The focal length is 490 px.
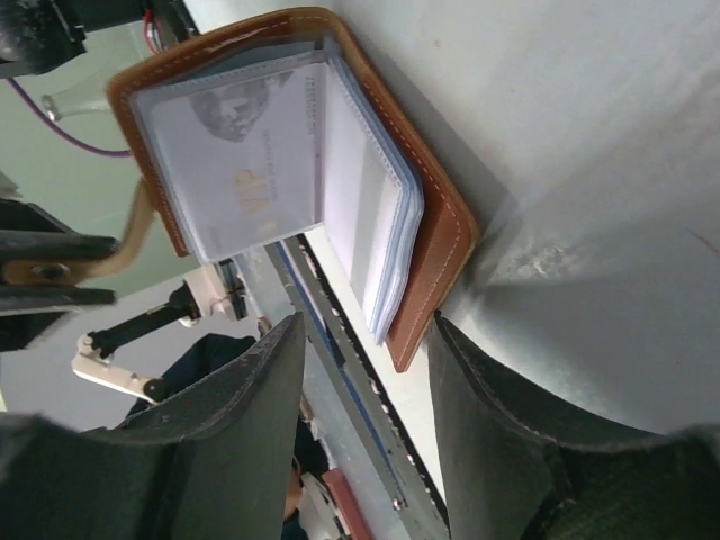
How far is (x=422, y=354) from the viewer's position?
0.203 m

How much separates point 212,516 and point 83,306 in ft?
0.354

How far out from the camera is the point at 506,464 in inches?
2.60

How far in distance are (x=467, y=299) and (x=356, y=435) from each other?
309 mm

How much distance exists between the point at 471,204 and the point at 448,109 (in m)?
0.024

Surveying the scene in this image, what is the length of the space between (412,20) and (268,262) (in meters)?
0.364

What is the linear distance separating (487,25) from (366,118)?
0.044 metres

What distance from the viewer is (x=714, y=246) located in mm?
71

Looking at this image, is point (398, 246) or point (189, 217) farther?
point (189, 217)

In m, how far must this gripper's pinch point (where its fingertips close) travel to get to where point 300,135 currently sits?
0.065

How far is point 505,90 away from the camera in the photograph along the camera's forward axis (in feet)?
0.319

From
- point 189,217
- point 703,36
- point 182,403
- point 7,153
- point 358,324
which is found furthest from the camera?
point 7,153

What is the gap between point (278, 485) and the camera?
0.105m

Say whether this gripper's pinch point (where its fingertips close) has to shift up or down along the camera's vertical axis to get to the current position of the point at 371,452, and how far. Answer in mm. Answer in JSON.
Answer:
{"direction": "down", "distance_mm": 126}

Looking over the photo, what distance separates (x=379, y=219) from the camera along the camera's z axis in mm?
141

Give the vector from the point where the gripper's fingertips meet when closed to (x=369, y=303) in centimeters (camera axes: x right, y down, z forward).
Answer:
(0.2, -0.5, 1.8)

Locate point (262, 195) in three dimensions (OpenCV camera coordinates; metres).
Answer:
(-0.034, -0.026, 0.173)

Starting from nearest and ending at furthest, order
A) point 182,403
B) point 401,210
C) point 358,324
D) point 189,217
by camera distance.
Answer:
point 182,403 < point 401,210 < point 189,217 < point 358,324

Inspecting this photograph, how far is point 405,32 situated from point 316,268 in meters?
0.206

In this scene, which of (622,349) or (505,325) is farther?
(505,325)

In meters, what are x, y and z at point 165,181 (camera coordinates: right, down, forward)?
(-0.060, -0.028, 0.152)

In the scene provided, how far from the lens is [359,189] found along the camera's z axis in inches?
5.83

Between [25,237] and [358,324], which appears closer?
[25,237]

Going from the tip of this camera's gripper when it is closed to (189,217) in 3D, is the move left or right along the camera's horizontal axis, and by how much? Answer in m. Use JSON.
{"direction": "left", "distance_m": 0.059}

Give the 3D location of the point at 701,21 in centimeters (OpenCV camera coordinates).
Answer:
(4.4, -3.2, 6.1)

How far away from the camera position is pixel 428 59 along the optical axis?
0.379ft

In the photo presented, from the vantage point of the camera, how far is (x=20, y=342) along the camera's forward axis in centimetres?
18.8
